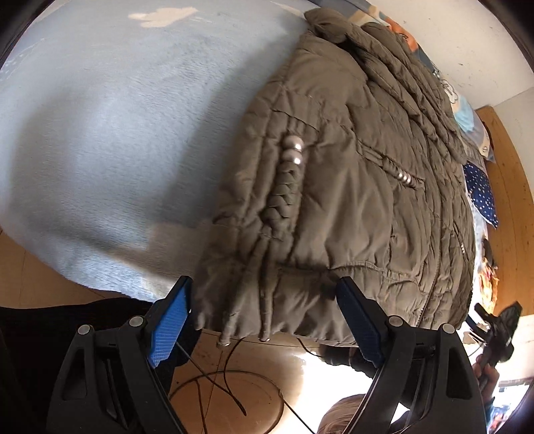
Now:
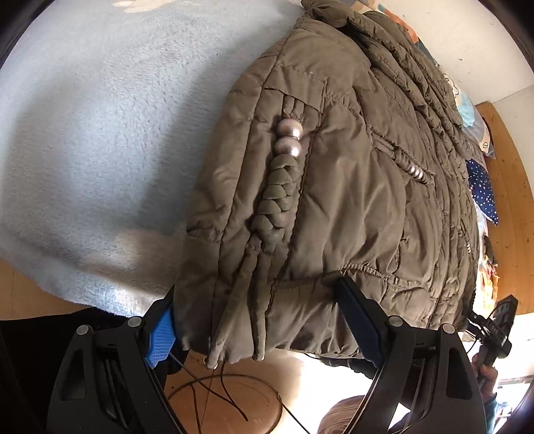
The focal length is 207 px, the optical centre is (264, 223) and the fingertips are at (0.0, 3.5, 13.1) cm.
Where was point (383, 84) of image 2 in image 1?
[378, 97]
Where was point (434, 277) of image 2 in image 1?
[423, 272]
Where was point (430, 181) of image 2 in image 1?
[419, 185]
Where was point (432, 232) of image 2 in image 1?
[419, 231]
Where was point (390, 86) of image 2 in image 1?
[384, 99]
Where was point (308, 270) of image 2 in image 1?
[312, 258]
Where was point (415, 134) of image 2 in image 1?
[404, 143]
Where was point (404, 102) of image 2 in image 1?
[397, 113]
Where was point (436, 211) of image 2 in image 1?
[424, 212]
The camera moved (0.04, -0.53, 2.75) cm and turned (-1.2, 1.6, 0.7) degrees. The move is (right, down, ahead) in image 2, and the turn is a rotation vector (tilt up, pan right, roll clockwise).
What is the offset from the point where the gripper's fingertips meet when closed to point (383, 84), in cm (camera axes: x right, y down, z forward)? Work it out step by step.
Same point in image 1: (378, 97)
Lens distortion: too large to triangulate
Depth by eye ≈ 14.9 cm
Right of the camera ≈ 12.2 cm
Down from the camera ≈ -14.2 cm
Offset = (right, down, depth) - fingertips = (12.2, -14.2, 14.9) - (0.0, 3.5, 13.1) = (12.2, -17.7, 1.8) cm
Is that point where the fingertips would close? no
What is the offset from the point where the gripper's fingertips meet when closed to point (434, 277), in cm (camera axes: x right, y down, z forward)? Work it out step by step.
Same point in image 1: (423, 272)
Lens distortion: too large to triangulate
Depth by eye ≈ 14.6 cm
Right of the camera ≈ 16.6 cm
Down from the camera ≈ 5.3 cm
Offset = (right, down, depth) - fingertips = (16.6, 5.3, 14.6) - (0.0, 3.5, 13.1) = (16.6, 1.8, 1.5) cm
Is that point where the fingertips would close? no
